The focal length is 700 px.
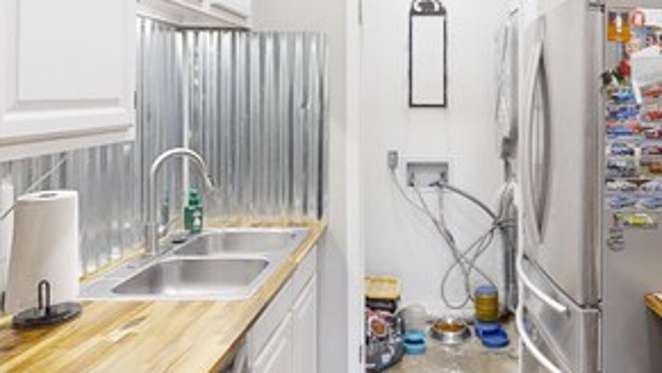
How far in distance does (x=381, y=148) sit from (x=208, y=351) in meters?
3.38

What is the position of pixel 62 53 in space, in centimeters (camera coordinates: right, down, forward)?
(-57, -29, 162)

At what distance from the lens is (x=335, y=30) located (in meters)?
3.51

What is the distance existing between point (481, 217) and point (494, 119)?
2.28 ft

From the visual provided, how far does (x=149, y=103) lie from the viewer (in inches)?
118

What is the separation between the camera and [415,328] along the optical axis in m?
4.58

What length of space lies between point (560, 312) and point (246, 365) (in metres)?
1.12

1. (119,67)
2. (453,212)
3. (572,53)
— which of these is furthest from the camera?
(453,212)

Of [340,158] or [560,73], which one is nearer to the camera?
[560,73]

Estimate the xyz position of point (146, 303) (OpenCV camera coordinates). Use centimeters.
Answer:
(-53, 35, 213)

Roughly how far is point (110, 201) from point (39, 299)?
72 centimetres

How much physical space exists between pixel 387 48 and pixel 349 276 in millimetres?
2018

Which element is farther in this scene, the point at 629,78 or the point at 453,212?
the point at 453,212

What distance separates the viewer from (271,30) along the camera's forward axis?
11.6 feet

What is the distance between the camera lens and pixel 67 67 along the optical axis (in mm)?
1636

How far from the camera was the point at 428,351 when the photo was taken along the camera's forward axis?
14.0 feet

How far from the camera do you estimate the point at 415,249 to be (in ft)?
16.1

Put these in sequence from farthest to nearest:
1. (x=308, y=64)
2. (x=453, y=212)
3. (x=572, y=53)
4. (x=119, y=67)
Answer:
(x=453, y=212) > (x=308, y=64) > (x=572, y=53) > (x=119, y=67)

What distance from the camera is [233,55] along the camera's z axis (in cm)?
347

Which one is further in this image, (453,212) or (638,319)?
(453,212)

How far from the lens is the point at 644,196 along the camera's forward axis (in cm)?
216

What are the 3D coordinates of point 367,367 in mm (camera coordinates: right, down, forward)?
(212, 995, 3797)

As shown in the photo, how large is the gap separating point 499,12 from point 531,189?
245 cm
